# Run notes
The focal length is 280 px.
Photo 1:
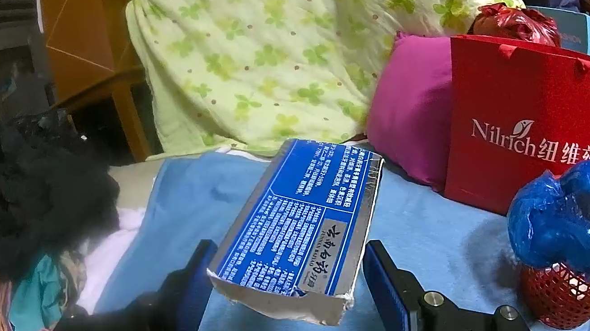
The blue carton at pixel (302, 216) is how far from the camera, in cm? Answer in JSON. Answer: {"result_cm": 11.7}
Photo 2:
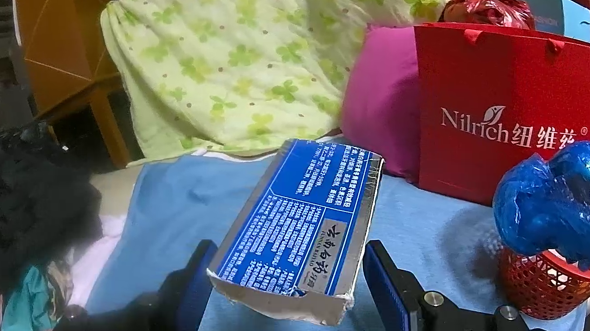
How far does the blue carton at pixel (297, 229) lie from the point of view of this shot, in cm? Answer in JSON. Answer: {"result_cm": 11.2}
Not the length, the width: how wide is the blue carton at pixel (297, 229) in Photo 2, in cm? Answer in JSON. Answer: {"result_cm": 5.6}
